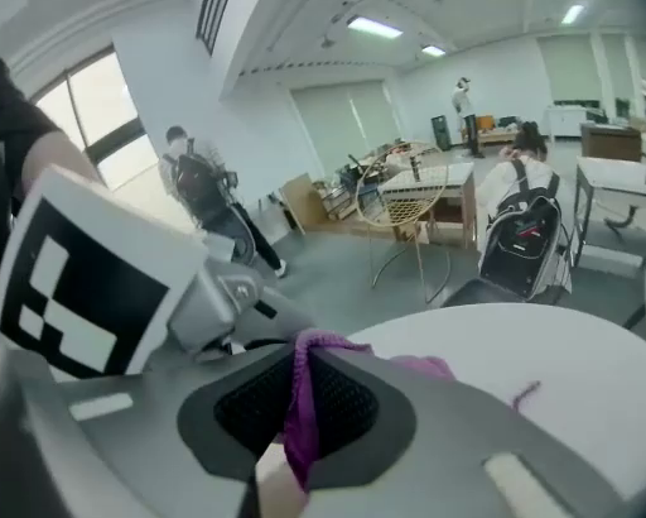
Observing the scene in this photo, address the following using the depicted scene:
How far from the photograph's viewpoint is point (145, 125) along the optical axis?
5.619ft

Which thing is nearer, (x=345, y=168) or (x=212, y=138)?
(x=212, y=138)

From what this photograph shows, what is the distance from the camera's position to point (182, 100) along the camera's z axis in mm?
1895

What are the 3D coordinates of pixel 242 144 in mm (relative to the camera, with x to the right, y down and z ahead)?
(-1274, -1861, 2650)

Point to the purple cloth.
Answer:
(305, 422)

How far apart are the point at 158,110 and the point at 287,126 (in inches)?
85.63

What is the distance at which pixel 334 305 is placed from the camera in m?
1.376

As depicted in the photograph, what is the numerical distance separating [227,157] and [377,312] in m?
3.007

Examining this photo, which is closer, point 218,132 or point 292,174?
point 218,132

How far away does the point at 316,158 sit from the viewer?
3.528 meters

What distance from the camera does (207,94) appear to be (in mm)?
2081

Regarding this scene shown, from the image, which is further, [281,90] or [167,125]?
[281,90]

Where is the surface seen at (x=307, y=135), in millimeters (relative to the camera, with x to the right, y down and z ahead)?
(-267, -2379, 3297)

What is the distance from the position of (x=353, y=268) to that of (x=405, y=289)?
0.544 meters

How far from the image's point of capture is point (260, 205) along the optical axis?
300.2 centimetres

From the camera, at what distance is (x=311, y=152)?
3432 mm

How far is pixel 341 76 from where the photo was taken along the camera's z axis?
332.7 cm

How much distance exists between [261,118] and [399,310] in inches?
137.30
